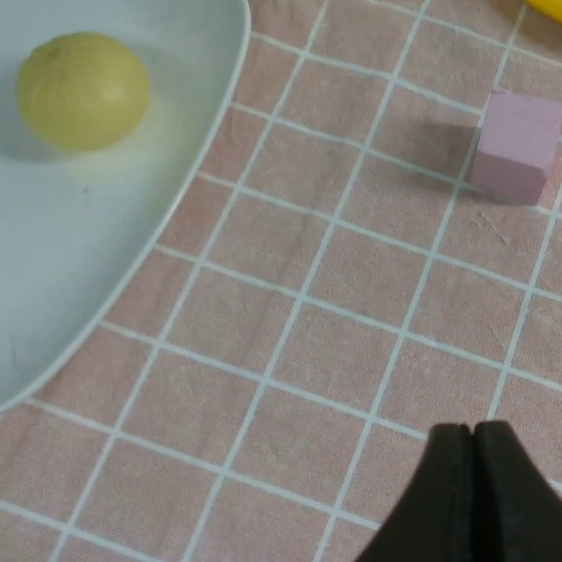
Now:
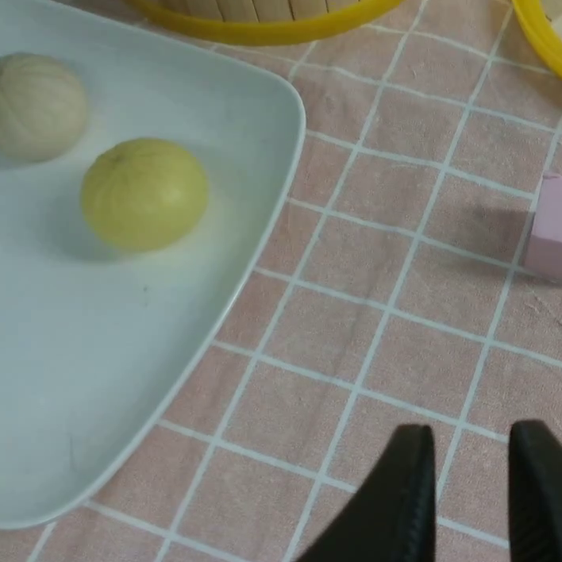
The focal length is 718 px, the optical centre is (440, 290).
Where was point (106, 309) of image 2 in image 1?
[44, 210]
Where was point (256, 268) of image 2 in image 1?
[199, 174]
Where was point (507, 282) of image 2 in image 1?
[453, 198]
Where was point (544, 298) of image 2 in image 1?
[487, 214]
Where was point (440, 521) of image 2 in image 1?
[380, 422]
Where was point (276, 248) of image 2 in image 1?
[220, 154]
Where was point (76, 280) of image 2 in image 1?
[12, 179]
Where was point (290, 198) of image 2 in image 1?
[234, 103]
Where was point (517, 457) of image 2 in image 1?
on the gripper
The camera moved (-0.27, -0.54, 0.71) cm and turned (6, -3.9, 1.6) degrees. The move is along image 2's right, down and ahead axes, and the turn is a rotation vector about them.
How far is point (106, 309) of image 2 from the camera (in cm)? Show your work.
Match in image 1: (44, 210)
Lens distortion: small
Without the rotation = (44, 210) rotated by (-6, 3.9, -1.6) degrees = (106, 297)
Shift in y = 297 - 309 = -12 px
Pixels from centre = 297 - 290 = 7 px
Depth = (focal length · move down - pixels from centre · move ahead) / shift = (718 · (-0.54) - 7 · 0.71) / (-12) = (-387.72 - 4.97) / (-12) = -392.69 / (-12) = 32.7 cm
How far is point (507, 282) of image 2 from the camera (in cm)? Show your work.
Match in image 1: (453, 198)
Lens distortion: small
Without the rotation = (453, 198) rotated by (-6, 3.9, -1.6) degrees = (500, 273)
Shift in y = 273 - 282 = -9 px, too small to triangulate
Depth ≈ 33.8 cm
